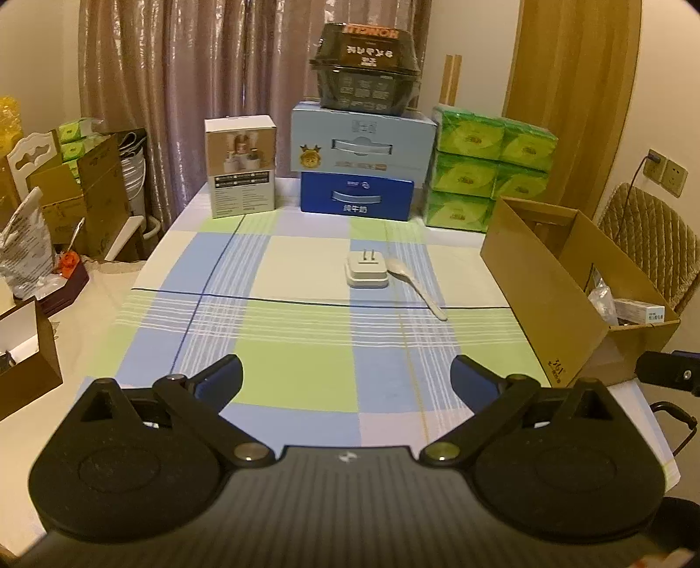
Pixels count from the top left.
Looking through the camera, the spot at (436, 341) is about 41.9cm away.
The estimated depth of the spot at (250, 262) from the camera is 51.5cm.
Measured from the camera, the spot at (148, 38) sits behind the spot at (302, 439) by 71.6cm.
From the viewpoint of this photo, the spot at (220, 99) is 129.8cm away.
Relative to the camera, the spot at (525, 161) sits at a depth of 56.4cm.
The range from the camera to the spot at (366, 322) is 43.7cm.
